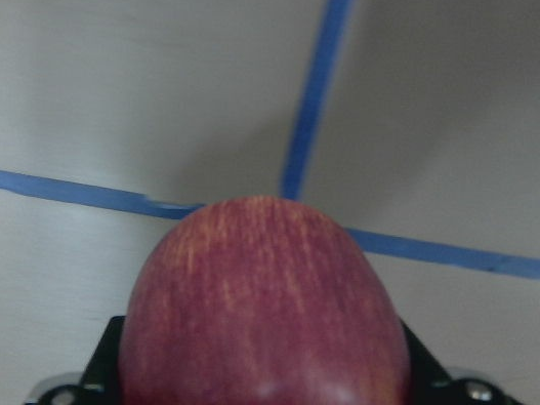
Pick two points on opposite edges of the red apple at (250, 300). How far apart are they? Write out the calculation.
True span ~ 7.1 cm
Edges: (130, 300), (389, 300)
Span in the image = 389 - 130 = 259 px
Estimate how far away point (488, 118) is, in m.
0.20
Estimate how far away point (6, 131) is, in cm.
20.6
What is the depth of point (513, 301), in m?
0.22
